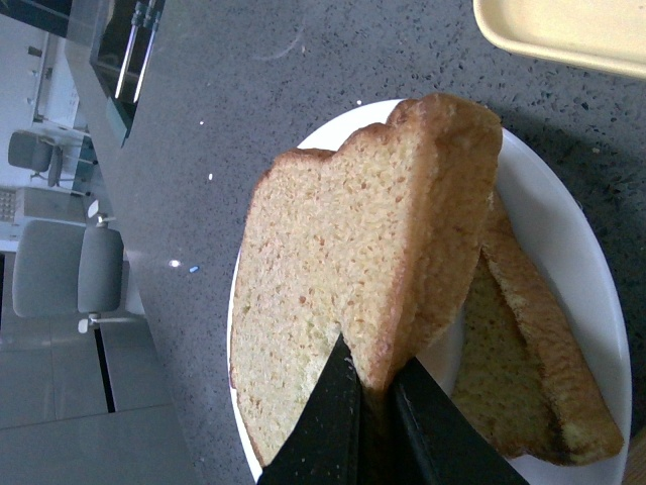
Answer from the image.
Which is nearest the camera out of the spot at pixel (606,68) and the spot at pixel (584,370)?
That's the spot at pixel (584,370).
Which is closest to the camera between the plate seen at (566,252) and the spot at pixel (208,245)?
The closer one is the plate seen at (566,252).
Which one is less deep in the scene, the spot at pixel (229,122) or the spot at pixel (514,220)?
The spot at pixel (514,220).
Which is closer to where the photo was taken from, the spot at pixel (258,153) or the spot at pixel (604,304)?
The spot at pixel (604,304) is the nearer one.
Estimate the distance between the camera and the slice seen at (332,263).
It's 10.3 centimeters away.
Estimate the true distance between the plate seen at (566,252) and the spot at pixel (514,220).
It comes to 1.7 centimeters.
